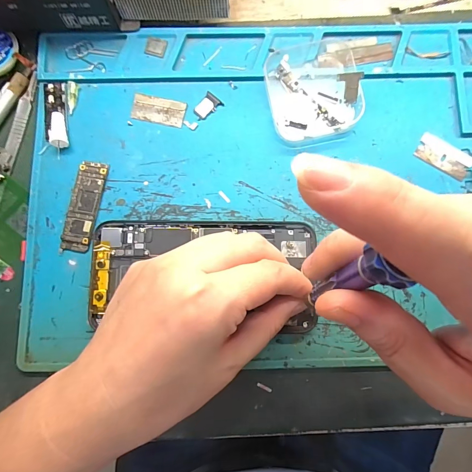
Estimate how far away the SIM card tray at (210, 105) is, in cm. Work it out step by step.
Edge pixels: (217, 97), (197, 117)
Real span ≈ 2.0 cm
Span in pixels = sqrt((217 - 197)^2 + (117 - 97)^2) = 28 px
Focal length ≈ 300 px
Depth = focal length * real span / span in pixels = 300 * 2.0 / 28 = 21.4 cm
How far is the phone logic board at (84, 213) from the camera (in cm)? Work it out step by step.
Edge pixels: (95, 162), (72, 251)
Real span ≈ 6.4 cm
Span in pixels = sqrt((95 - 72)^2 + (251 - 162)^2) = 92 px
Depth = focal length * real span / span in pixels = 300 * 6.4 / 92 = 20.9 cm
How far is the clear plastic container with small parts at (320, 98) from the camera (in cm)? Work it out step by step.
Edge pixels: (266, 91), (362, 91)
Real span ≈ 6.9 cm
Span in pixels = 362 - 266 = 96 px
Depth = focal length * real span / span in pixels = 300 * 6.9 / 96 = 21.6 cm
